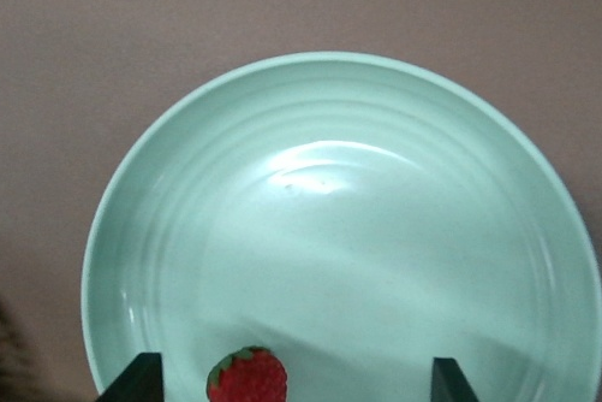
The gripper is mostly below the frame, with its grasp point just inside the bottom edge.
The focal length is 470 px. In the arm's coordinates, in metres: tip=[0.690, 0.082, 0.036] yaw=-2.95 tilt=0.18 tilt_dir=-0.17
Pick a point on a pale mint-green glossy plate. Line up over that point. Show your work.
Pale mint-green glossy plate: pixel (338, 211)
Going straight down, the gripper lands at: (316, 351)
Offset right in the picture ≈ 0.011 m
Offset up in the picture ≈ 0.060 m
Picture right, in the arm's axes = (cos(yaw), sin(yaw)) = (cos(-2.95), sin(-2.95)) = (-0.982, -0.190)
Picture up, in the arm's axes = (-sin(yaw), cos(yaw)) = (0.190, -0.982)
Move = offset right · picture right + offset up · picture up = 0.011 · (-0.982, -0.190) + 0.060 · (0.190, -0.982) = (0.001, -0.061) m
New position = tip + move = (0.690, 0.082) + (0.001, -0.061) = (0.691, 0.021) m
Length of the move = √(0.001² + (-0.061)²) = 0.061 m
Already lined up (within 0.02 m)? 0.061 ≥ 0.02, so no
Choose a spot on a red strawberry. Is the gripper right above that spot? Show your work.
Red strawberry: pixel (246, 383)
Going straight down, the gripper lands at: (316, 351)
Offset right in the picture ≈ -0.025 m
Offset up in the picture ≈ -0.007 m
Picture right, in the arm's axes = (cos(yaw), sin(yaw)) = (cos(-2.95), sin(-2.95)) = (-0.982, -0.190)
Picture up, in the arm's axes = (-sin(yaw), cos(yaw)) = (0.190, -0.982)
Move = offset right · picture right + offset up · picture up = -0.025 · (-0.982, -0.190) + (-0.007) · (0.190, -0.982) = (0.023, 0.012) m
New position = tip + move = (0.690, 0.082) + (0.023, 0.012) = (0.713, 0.094) m
Length of the move = √(0.023² + 0.012²) = 0.026 m
Lined up (within 0.02 m)? 0.026 ≥ 0.02, so no
